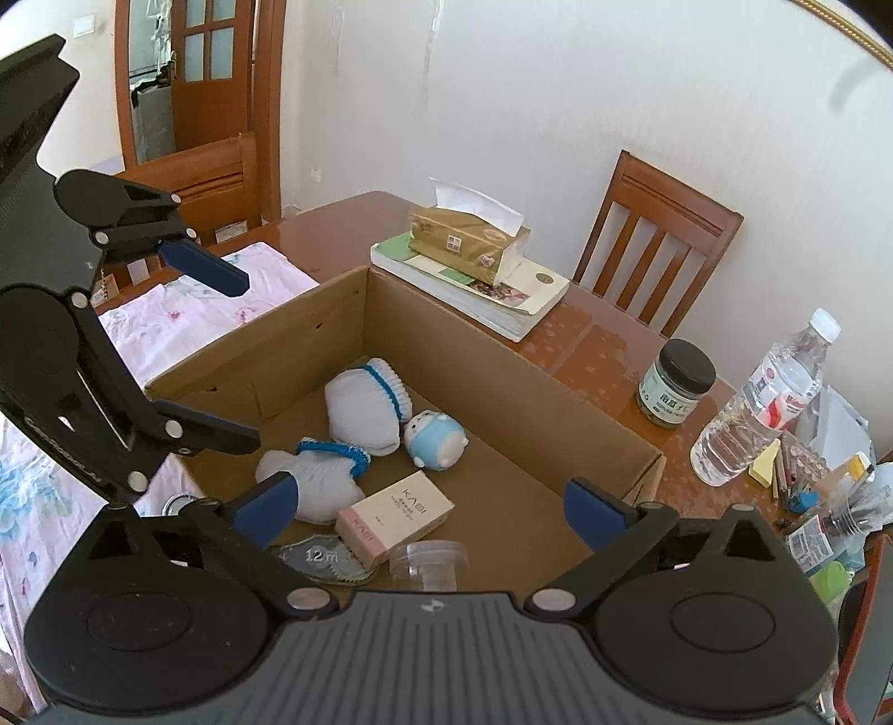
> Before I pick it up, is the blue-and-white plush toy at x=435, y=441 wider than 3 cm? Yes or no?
Yes.
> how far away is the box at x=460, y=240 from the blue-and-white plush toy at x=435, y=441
28.3 cm.
